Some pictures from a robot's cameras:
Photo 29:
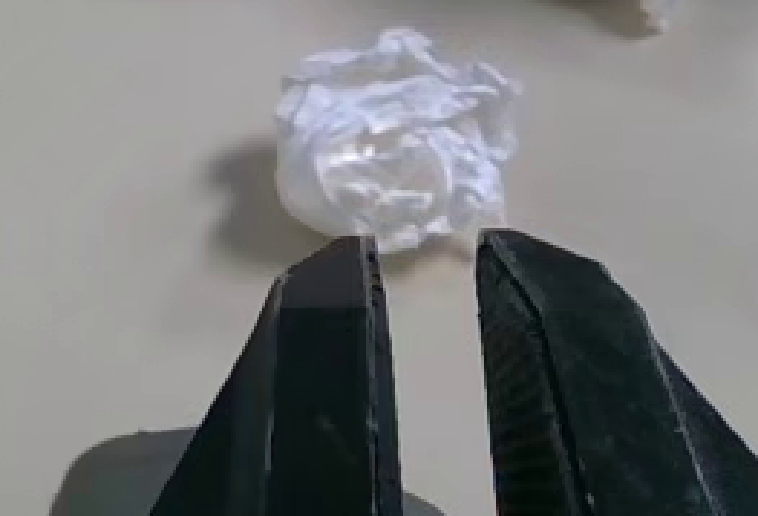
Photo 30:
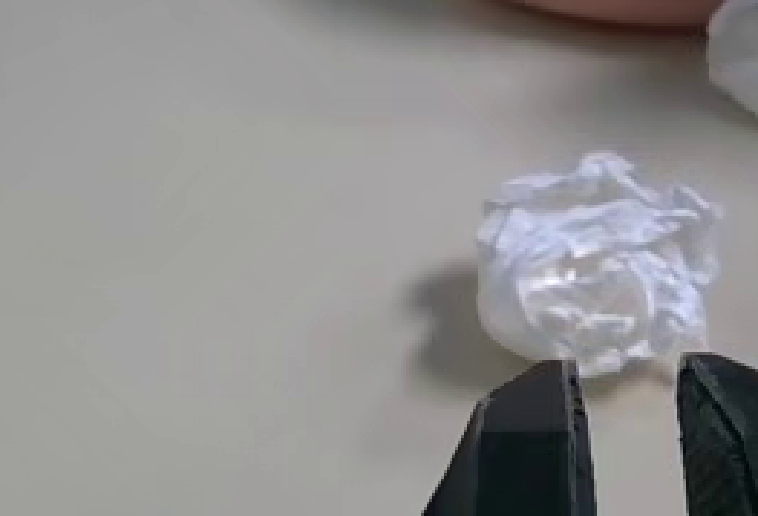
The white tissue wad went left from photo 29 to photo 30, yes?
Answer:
no
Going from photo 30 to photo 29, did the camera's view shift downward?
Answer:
yes
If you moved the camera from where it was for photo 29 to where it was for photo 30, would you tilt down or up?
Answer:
up
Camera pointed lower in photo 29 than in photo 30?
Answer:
yes
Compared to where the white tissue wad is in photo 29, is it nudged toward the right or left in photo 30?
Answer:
right
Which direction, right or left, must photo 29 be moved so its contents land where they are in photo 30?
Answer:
right
